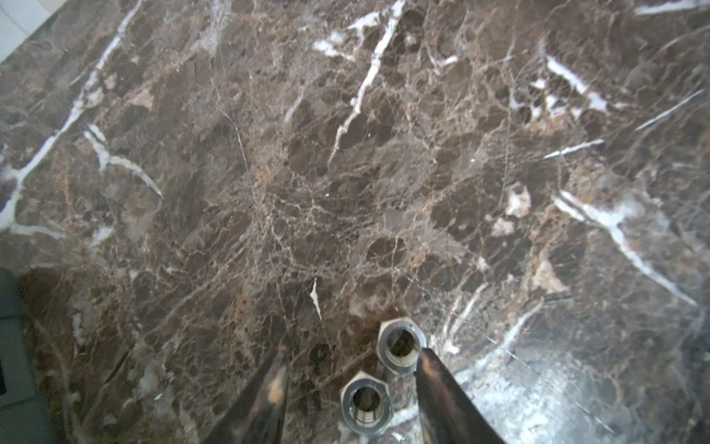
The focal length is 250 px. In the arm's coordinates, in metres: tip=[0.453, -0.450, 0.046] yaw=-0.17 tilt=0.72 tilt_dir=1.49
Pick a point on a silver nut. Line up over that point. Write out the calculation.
Silver nut: pixel (400, 339)
Spot straight below the gripper: (356, 346)
Offset right in the picture ≈ 0.021 m
Offset up in the picture ≈ 0.004 m
Picture right, in the arm's axes = (cos(yaw), sin(yaw)) = (cos(-0.17), sin(-0.17)) = (0.986, -0.169)
Picture up, in the arm's axes = (-sin(yaw), cos(yaw)) = (0.169, 0.986)
Move = offset right × picture right + offset up × picture up = 0.021 × (0.986, -0.169) + 0.004 × (0.169, 0.986) = (0.021, 0.000) m
Target = tip + move = (0.453, -0.450) + (0.021, 0.000) = (0.474, -0.450) m
Length of the move = √(0.021² + 0.000²) = 0.021 m
Lined up before moving (within 0.02 m)? 0.021 ≥ 0.02, so no
